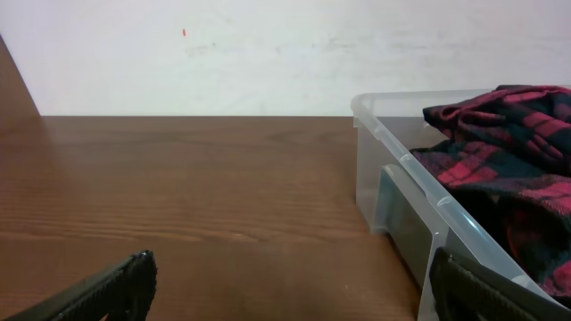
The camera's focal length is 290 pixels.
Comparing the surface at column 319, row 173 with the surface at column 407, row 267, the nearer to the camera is the surface at column 407, row 267.
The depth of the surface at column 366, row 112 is 28.8 centimetres.
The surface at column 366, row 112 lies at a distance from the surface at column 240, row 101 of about 36.3 centimetres.
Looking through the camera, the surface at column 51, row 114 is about 61.6 centimetres away.
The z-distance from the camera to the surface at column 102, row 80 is 57.8 centimetres.
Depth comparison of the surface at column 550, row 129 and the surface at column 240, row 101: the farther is the surface at column 240, row 101.
